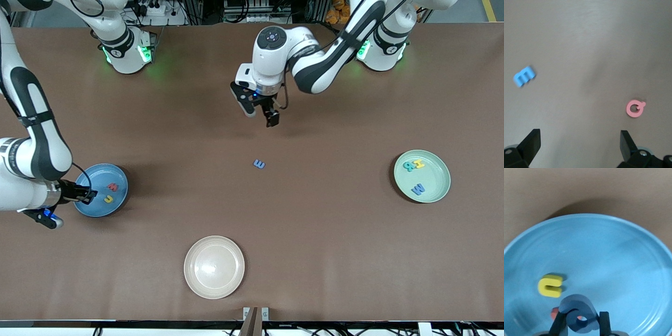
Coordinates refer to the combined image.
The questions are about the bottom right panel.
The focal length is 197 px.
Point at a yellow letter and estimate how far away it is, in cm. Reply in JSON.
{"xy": [550, 285], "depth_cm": 21.4}
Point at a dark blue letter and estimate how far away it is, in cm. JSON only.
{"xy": [577, 305], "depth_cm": 14.5}
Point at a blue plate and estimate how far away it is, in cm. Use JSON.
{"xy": [635, 263], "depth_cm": 20.5}
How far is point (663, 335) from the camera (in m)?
0.220
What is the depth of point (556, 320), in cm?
14.3
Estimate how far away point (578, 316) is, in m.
0.147
